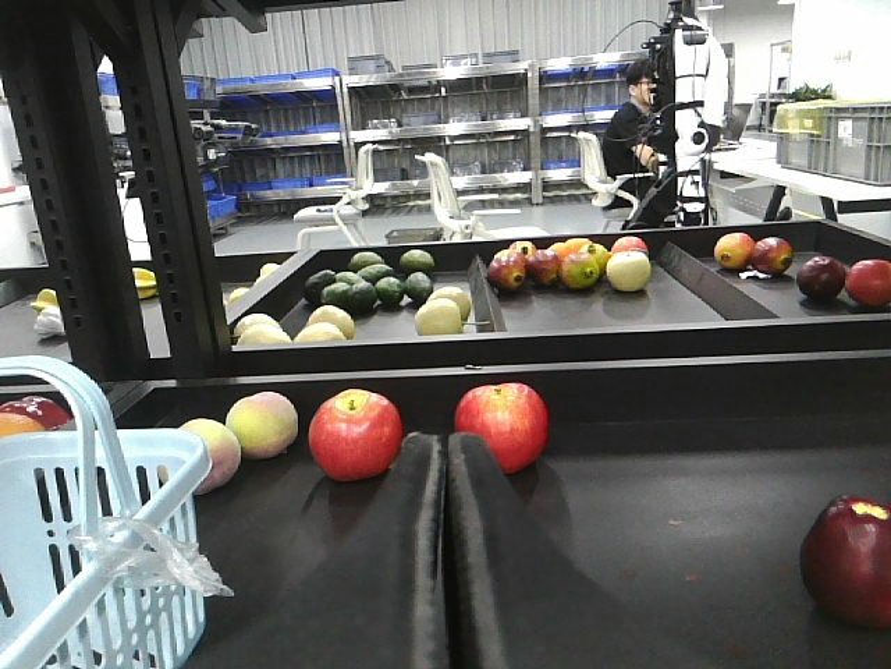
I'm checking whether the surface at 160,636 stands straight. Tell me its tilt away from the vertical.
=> around 3°
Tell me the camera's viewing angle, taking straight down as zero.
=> around 72°
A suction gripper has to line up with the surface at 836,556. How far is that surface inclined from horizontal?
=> around 67°
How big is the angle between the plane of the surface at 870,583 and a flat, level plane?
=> around 77°
